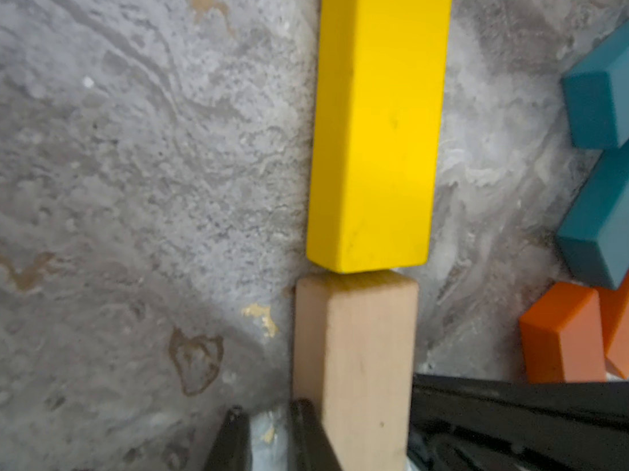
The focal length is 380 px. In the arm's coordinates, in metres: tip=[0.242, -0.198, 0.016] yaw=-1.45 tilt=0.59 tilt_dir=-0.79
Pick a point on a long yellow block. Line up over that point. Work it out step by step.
Long yellow block: pixel (384, 59)
Where the gripper would land: (264, 409)
Offset right in the image ≈ 0.022 m
Offset up in the image ≈ 0.080 m
Image right, in the arm's axes = (cos(yaw), sin(yaw)) = (cos(-1.45), sin(-1.45)) = (0.121, -0.993)
Image up, in the arm's axes = (-sin(yaw), cos(yaw)) = (0.993, 0.121)
Move = offset right × image right + offset up × image up = 0.022 × (0.121, -0.993) + 0.080 × (0.993, 0.121) = (0.082, -0.012) m
New position = tip + move = (0.242, -0.198) + (0.082, -0.012) = (0.324, -0.210) m
Length of the move = √(0.082² + (-0.012)²) = 0.083 m
Lined up already (within 0.02 m)? 0.083 ≥ 0.02, so no
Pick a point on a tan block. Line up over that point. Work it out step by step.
Tan block: pixel (355, 373)
Where the gripper would land: (264, 409)
Offset right in the image ≈ 0.016 m
Offset up in the image ≈ 0.012 m
Image right, in the arm's axes = (cos(yaw), sin(yaw)) = (cos(-1.45), sin(-1.45)) = (0.121, -0.993)
Image up, in the arm's axes = (-sin(yaw), cos(yaw)) = (0.993, 0.121)
Move = offset right × image right + offset up × image up = 0.016 × (0.121, -0.993) + 0.012 × (0.993, 0.121) = (0.014, -0.014) m
New position = tip + move = (0.242, -0.198) + (0.014, -0.014) = (0.256, -0.212) m
Length of the move = √(0.014² + (-0.014)²) = 0.01980 m
Lined up already (within 0.02 m)? 0.01980 < 0.02, so yes
